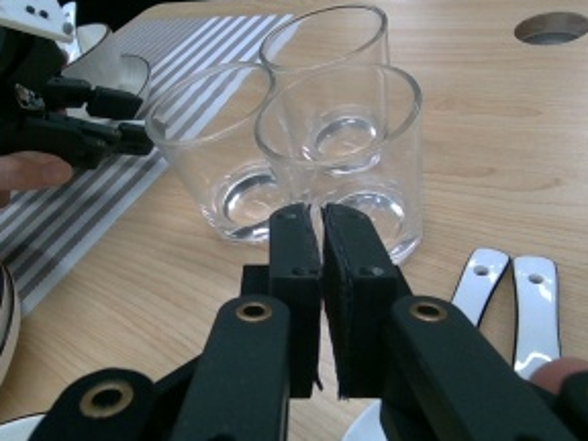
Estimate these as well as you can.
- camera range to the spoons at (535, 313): 18.3 cm.
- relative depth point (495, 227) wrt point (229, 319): 16.4 cm.
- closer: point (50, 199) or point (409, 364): Point (409, 364).
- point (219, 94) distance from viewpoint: 26.4 cm.
